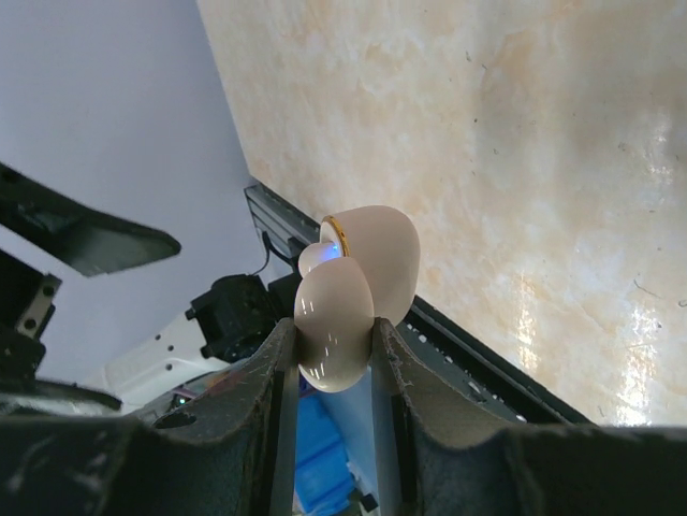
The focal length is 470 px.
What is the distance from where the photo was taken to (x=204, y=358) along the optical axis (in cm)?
47.9

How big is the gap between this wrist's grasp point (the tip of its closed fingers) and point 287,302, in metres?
0.377

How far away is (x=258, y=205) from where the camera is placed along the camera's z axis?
0.752 m

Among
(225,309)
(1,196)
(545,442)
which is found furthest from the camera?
(225,309)

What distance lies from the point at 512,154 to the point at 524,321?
0.096 meters

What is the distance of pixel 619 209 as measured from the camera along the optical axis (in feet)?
0.578

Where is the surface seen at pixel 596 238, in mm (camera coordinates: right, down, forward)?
(106, -8, 191)

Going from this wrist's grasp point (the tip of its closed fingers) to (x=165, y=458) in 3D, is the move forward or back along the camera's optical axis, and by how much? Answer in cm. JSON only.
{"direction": "back", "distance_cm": 10.6}

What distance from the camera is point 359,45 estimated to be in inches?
11.75

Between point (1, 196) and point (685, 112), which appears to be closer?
point (685, 112)

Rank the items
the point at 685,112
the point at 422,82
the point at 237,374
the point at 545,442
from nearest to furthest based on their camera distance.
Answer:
the point at 545,442 → the point at 237,374 → the point at 685,112 → the point at 422,82

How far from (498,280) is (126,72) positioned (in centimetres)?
61.9

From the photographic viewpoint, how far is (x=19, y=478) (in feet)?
0.105

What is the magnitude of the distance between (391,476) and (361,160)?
0.294 meters

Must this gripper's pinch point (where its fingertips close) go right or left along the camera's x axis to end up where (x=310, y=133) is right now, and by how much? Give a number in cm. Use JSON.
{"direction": "left", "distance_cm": 2.9}

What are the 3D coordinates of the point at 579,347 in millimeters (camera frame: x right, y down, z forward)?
(116, 44, 225)

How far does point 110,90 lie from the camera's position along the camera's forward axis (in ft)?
2.144

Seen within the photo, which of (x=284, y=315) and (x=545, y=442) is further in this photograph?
(x=284, y=315)

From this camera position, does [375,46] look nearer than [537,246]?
No

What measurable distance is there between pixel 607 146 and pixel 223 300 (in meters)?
0.404

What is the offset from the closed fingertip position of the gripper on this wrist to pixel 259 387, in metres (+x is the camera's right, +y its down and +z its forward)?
(-0.015, 0.003, -0.060)

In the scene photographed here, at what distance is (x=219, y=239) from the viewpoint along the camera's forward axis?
2.647 ft

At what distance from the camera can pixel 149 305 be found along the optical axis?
0.794 meters

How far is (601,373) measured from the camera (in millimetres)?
218

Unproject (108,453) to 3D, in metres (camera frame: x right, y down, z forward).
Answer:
(-0.017, 0.014, 0.033)

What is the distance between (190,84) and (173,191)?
0.546ft

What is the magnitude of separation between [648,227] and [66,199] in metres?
0.248
